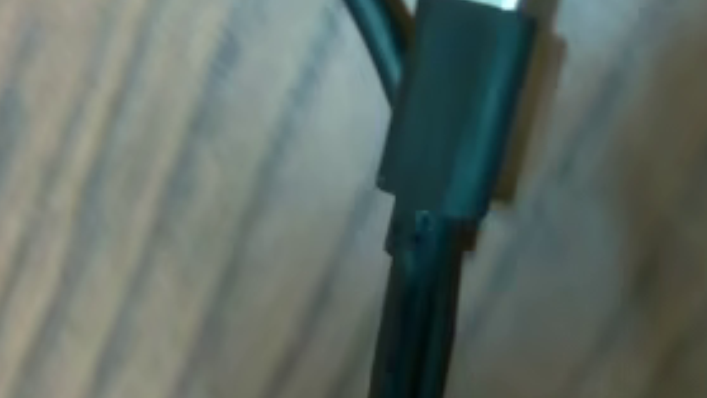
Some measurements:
Work out how far point (682, 105) is from the camera's viewpoint. 0.083 meters
Quick one: depth of point (325, 325)? 0.100 meters
Could you estimate how far point (310, 277) is from the camera? 0.100 meters
Any idea how far point (647, 64) is from point (682, 105)? 0.006 meters
Is point (11, 36) or is point (495, 16) the farther one from the camera? point (11, 36)
Tell me how far into the scene point (647, 64) sits, measured from the camera. 0.084 meters
What depth would a depth sensor at the camera report for point (160, 62)? 0.103 meters
What is the direct line distance between point (11, 36) and point (310, 277)? 0.051 meters
